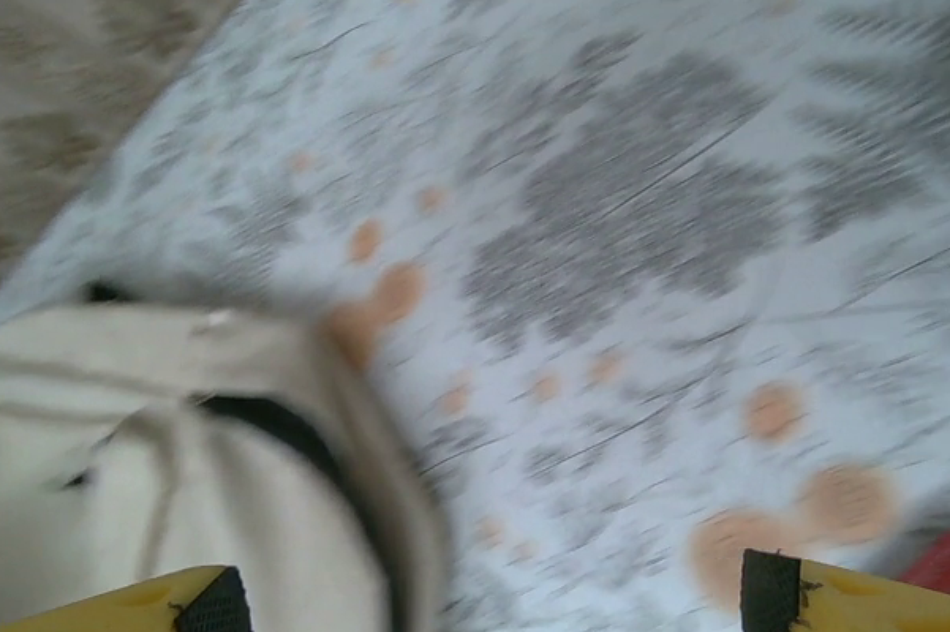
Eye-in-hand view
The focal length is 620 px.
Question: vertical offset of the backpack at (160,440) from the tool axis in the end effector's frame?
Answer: Move the gripper 10.0 cm down.

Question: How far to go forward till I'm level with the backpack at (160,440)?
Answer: The backpack at (160,440) is 19.9 cm ahead.

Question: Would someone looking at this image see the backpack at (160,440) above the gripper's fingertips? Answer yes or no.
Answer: Yes.

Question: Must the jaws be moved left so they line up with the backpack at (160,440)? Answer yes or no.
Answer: yes

